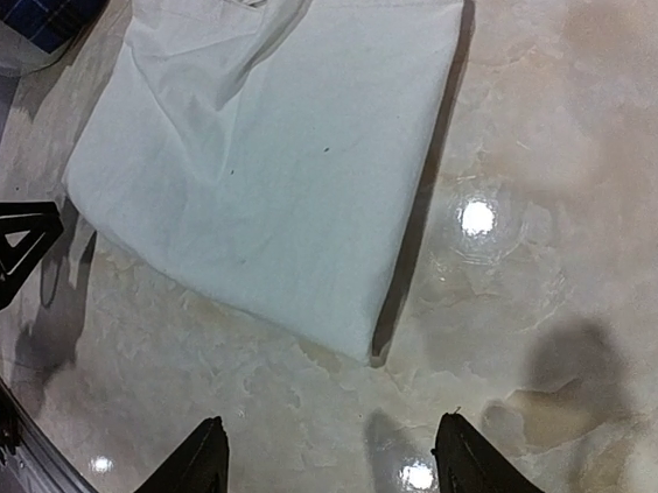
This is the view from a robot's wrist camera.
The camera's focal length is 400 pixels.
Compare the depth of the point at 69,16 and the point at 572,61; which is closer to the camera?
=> point at 572,61
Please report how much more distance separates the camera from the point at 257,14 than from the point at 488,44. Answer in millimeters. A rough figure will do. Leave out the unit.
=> 67
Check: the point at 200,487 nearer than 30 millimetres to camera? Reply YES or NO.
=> NO
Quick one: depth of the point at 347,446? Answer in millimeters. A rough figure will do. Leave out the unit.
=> 173
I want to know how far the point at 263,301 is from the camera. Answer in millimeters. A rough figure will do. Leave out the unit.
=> 171
